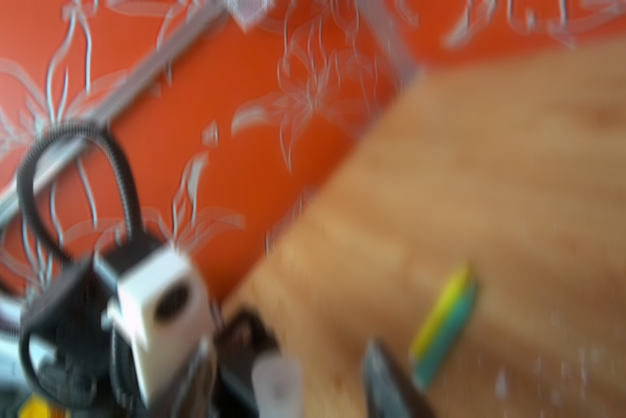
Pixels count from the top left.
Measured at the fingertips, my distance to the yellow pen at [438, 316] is 0.30 meters.
